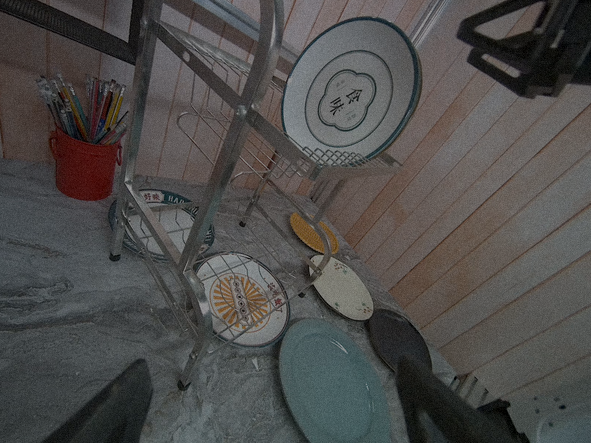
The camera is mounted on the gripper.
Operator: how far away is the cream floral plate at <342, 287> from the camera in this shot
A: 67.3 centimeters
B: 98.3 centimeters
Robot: A
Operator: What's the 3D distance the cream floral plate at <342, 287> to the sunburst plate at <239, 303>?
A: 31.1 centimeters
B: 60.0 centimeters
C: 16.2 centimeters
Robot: A
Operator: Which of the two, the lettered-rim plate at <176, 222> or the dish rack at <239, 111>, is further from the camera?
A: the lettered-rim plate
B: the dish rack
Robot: A
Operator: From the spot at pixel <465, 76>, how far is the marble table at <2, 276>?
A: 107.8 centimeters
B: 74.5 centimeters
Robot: A
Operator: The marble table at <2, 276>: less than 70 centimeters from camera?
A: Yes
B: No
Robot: A
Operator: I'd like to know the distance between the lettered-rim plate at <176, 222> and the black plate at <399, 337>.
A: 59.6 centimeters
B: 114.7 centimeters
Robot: A
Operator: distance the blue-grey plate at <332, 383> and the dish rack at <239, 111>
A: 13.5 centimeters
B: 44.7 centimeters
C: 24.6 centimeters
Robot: B
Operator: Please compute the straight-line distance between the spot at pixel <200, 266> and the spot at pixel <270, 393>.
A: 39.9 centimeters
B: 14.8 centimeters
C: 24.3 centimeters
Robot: C
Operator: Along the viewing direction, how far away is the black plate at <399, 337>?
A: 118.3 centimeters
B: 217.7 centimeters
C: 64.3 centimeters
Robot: C
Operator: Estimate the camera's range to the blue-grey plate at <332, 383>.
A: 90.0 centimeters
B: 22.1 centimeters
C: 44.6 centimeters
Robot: C
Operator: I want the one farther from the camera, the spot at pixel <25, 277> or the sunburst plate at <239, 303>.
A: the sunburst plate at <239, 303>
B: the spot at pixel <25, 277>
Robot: A
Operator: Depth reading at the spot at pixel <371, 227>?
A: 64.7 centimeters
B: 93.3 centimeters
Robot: B
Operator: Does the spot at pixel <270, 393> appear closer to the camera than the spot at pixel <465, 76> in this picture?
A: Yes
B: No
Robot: A
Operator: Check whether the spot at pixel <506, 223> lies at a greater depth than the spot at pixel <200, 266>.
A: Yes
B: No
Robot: A
